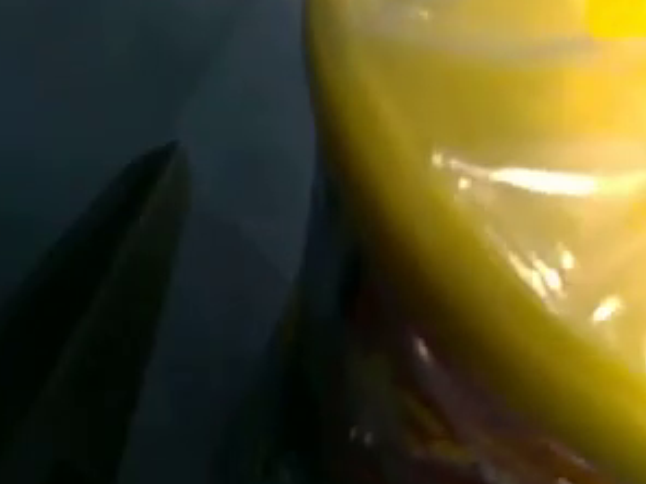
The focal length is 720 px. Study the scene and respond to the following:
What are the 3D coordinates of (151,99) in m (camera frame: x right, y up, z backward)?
(-0.063, 0.054, -0.278)

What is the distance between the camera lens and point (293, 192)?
0.27 m

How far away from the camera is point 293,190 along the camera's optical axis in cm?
26.7

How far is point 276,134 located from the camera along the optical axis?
27.7cm

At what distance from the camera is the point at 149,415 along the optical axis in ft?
0.75

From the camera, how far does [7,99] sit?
0.27 m

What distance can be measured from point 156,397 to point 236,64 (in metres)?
0.13

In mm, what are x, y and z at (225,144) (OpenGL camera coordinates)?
(-35, 36, -273)

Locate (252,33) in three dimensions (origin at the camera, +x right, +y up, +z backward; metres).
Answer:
(-0.028, 0.086, -0.299)

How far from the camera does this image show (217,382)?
9.22 inches

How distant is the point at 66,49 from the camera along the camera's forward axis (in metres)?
0.28

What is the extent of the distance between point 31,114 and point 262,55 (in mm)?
88

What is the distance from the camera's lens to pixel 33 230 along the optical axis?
24.9 cm

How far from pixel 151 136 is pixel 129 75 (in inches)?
1.15

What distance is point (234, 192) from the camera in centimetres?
26.4
